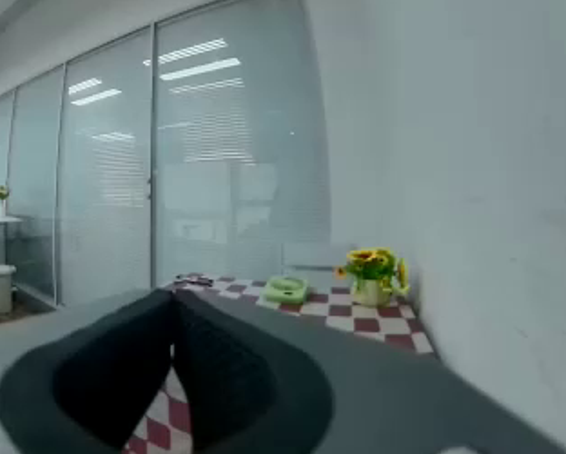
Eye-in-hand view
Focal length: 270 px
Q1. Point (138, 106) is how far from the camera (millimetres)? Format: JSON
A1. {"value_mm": 1572}

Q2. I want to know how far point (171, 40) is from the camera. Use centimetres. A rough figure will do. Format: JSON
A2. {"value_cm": 148}

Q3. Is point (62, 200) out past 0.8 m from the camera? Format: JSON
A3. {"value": true}

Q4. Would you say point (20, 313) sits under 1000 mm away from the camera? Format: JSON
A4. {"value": false}

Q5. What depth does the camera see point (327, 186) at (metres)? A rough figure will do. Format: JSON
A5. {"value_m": 1.44}

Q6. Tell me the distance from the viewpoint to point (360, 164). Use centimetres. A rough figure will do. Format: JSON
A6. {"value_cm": 137}

